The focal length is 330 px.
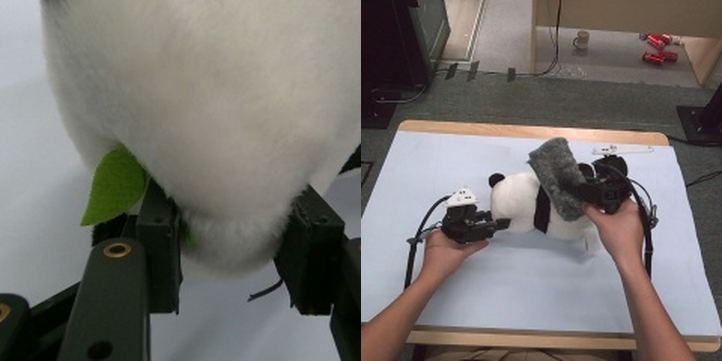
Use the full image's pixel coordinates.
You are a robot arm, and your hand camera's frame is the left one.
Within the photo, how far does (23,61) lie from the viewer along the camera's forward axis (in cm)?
21.8

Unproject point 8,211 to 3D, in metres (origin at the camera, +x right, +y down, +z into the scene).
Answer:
(-0.079, 0.014, 0.154)

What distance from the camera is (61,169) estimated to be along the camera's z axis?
0.175 m

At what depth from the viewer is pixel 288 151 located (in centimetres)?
7.7

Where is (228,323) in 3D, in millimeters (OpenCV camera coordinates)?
(21, 65, 146)

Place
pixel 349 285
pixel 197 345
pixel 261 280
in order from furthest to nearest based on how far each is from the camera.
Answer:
pixel 261 280 > pixel 197 345 > pixel 349 285

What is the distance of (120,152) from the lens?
0.304 feet

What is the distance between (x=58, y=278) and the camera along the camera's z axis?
0.141 m

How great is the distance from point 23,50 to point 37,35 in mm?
22

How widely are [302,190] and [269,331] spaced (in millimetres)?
90

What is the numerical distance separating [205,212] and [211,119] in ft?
0.081

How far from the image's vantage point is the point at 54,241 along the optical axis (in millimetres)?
151

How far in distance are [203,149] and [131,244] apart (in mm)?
27

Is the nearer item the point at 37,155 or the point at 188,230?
the point at 188,230

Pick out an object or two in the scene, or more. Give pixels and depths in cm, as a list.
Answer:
- green felt leaf (113, 184): 9.2 cm

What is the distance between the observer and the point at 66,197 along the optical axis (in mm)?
165

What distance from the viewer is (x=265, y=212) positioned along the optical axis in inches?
3.25

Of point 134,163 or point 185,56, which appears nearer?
point 185,56
